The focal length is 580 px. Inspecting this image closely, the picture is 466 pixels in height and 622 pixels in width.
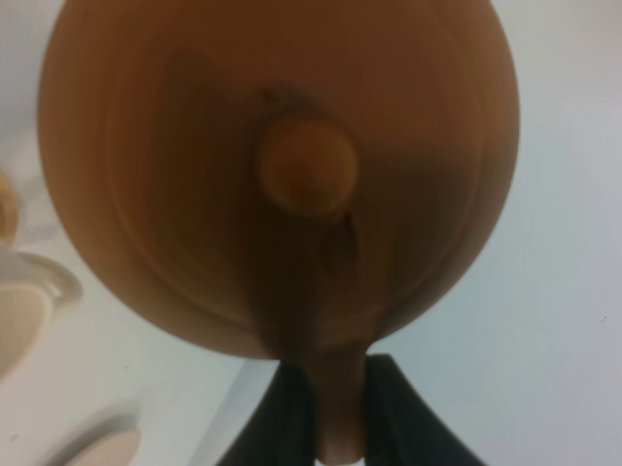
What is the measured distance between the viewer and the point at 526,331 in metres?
0.522

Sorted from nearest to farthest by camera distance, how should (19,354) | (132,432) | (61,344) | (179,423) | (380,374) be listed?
(380,374)
(19,354)
(61,344)
(132,432)
(179,423)

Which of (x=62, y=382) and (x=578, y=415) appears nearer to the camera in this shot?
(x=62, y=382)

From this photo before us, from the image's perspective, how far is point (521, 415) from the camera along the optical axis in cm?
55.5

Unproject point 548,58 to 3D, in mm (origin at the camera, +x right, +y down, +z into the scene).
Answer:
(169, -126, 417)

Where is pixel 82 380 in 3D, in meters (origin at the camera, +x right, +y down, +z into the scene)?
(-0.129, 0.082, 0.337)

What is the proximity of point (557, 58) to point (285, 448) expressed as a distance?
409 millimetres

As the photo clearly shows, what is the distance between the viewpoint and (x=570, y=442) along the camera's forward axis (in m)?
0.560

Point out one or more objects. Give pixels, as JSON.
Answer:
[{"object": "round reddish-brown clay teapot", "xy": [283, 176]}]

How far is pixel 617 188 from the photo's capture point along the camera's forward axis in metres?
0.463

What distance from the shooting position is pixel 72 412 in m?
0.346

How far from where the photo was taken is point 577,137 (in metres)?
0.446

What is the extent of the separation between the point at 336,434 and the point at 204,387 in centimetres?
46.6

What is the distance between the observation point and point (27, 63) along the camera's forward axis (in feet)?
0.621

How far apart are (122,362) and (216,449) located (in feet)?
1.166

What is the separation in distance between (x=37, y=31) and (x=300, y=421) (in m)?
0.156

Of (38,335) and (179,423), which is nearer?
(38,335)

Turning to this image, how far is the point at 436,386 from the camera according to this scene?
0.553 m
